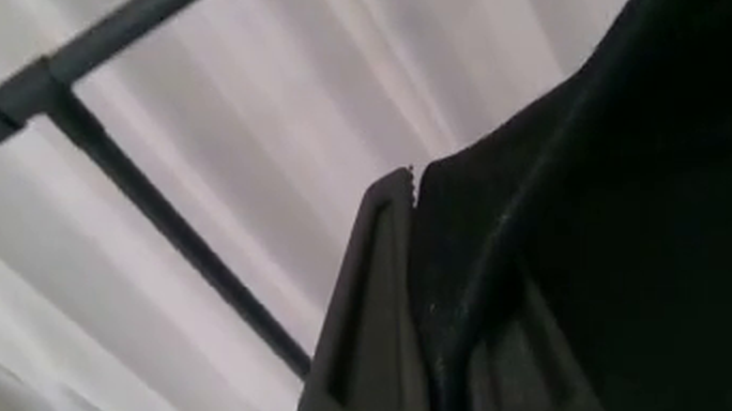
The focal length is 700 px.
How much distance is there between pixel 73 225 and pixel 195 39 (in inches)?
16.51

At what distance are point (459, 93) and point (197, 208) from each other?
51.6 centimetres

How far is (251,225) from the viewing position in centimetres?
133.2

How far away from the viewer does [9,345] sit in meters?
1.34

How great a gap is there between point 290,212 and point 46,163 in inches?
17.24

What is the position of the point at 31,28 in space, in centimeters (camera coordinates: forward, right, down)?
(106.5, -51.2, -27.0)

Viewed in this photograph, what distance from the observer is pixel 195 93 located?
1182mm

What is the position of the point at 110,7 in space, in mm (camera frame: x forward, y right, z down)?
(1055, -386, -299)

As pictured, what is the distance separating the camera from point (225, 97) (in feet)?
3.93

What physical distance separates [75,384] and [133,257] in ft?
1.05

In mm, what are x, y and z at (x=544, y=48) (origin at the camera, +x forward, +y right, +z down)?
(1272, 323, -284)

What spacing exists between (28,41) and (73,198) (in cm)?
29.0

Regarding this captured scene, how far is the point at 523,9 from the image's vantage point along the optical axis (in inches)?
48.22

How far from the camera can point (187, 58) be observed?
3.776 feet

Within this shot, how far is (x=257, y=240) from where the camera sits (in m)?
1.35

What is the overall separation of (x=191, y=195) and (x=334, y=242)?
0.30 meters

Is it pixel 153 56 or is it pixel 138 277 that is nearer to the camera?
pixel 153 56

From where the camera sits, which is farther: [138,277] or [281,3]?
[138,277]

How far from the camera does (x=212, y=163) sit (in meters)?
1.25

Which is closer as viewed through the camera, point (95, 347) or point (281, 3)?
point (281, 3)

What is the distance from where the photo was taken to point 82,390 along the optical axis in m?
1.44
